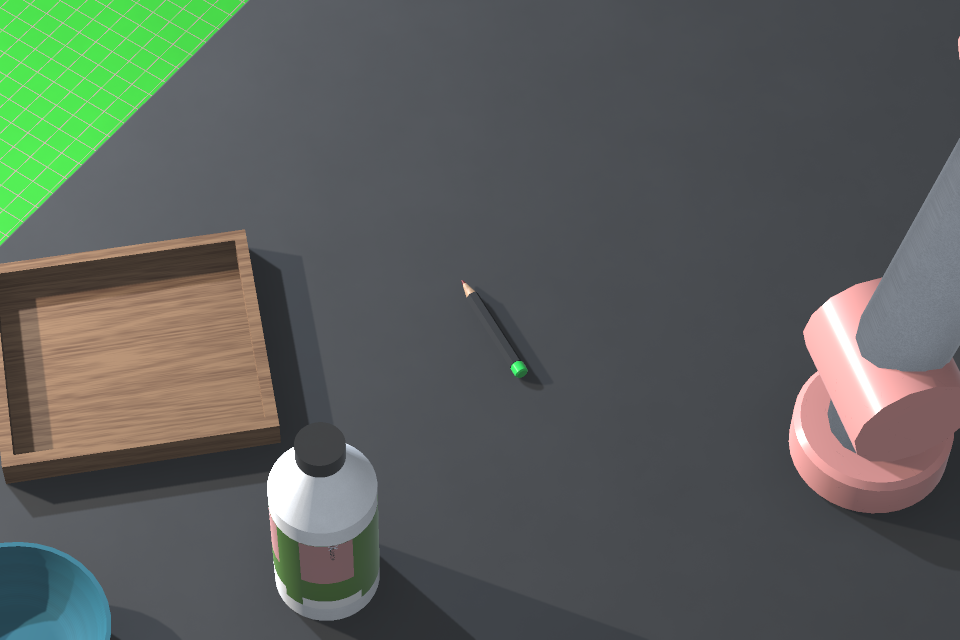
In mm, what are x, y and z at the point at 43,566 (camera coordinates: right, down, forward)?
(-270, 152, 1651)

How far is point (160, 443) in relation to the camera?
5.594ft

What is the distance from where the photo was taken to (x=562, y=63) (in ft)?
6.296

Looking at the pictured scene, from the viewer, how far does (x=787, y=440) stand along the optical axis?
1739 millimetres

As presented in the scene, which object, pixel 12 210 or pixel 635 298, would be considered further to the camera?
pixel 12 210

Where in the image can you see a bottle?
(324,525)

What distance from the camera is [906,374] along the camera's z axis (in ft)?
5.292

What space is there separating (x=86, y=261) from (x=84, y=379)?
0.085m

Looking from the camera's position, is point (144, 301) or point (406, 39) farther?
point (406, 39)

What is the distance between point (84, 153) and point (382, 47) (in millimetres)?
1111

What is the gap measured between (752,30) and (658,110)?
0.104 metres

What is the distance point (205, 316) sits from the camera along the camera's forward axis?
1.783 metres

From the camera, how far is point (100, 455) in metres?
1.703

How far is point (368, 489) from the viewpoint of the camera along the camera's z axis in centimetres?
157.9

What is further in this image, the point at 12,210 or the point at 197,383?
the point at 12,210

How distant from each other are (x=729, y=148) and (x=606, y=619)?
387 millimetres

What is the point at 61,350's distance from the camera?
1.765 m

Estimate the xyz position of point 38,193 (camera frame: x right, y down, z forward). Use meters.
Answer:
(-0.486, -0.139, 2.939)
